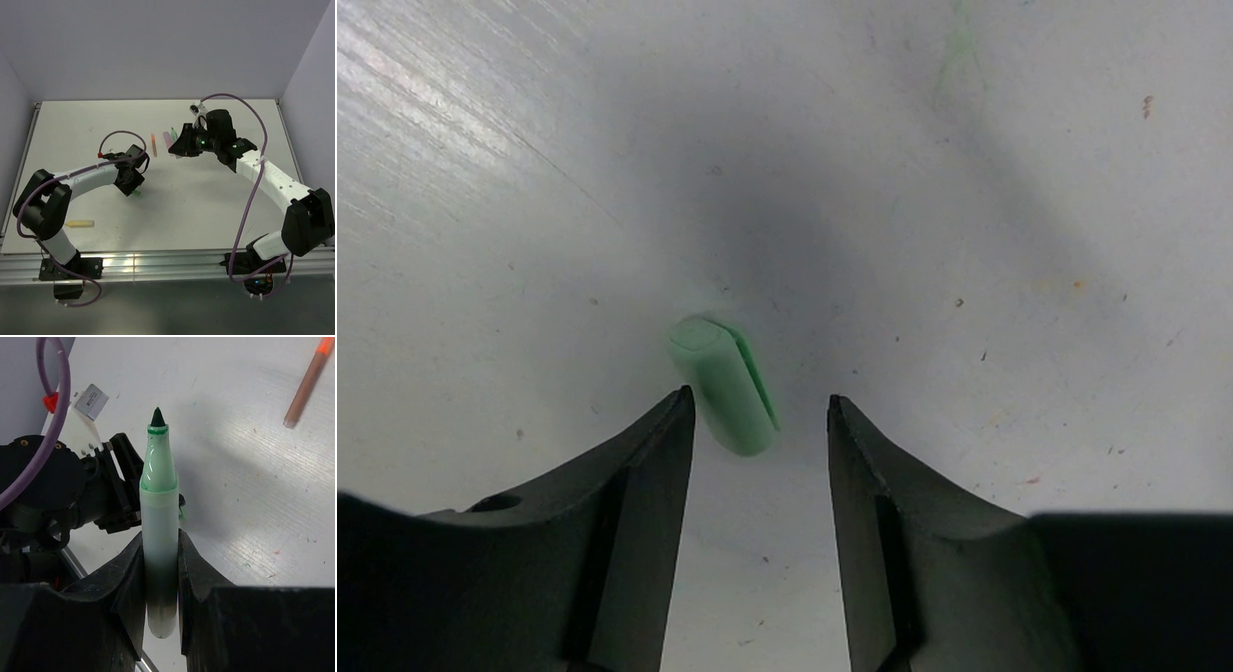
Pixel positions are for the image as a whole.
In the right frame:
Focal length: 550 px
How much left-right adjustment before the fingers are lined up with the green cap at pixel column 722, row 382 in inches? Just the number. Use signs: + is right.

-0.5

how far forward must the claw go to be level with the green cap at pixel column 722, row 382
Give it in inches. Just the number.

0.5

